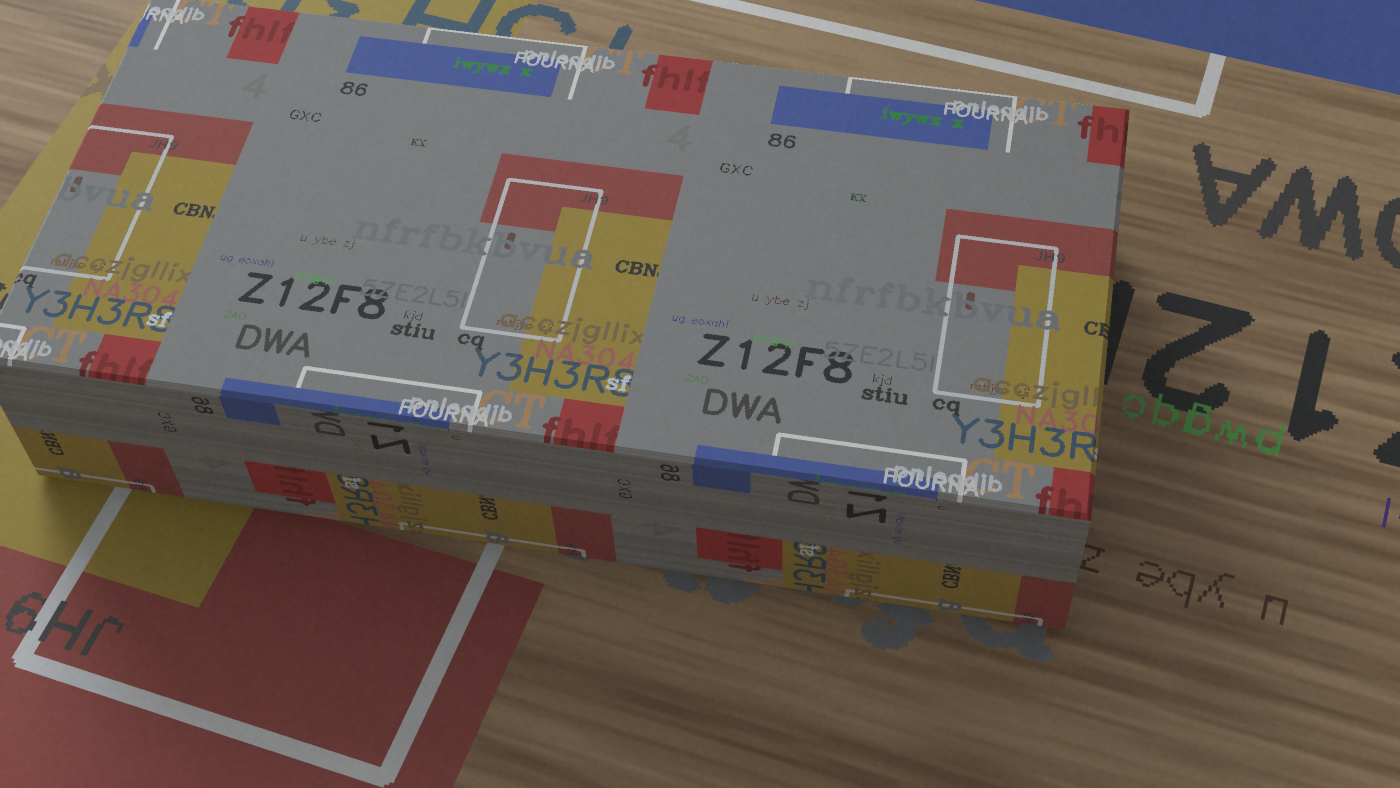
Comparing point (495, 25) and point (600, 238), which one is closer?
point (600, 238)

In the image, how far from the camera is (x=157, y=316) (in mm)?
332

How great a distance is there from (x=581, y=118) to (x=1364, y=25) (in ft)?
0.54

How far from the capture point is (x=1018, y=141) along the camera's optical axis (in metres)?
0.35

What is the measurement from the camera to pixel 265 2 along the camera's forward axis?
423mm

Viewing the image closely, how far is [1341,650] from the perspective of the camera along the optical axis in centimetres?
33.0

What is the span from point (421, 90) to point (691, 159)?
1.99 inches

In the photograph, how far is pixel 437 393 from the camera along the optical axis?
1.054 ft

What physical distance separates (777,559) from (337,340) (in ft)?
0.26

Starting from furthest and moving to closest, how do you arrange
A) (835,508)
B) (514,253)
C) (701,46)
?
(701,46) > (514,253) > (835,508)

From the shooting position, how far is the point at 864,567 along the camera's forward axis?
329 millimetres

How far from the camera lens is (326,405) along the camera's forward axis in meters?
0.32

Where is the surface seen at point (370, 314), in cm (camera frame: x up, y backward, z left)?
(1.3, -33.1, 5.3)

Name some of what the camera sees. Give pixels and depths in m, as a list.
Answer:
- box (584, 304): 0.331 m

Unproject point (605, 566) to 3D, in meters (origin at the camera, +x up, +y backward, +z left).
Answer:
(-0.029, -0.343, 0.016)

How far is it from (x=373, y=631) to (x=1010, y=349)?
11.4 centimetres

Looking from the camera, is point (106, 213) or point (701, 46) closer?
point (106, 213)

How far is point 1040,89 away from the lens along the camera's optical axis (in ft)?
1.32
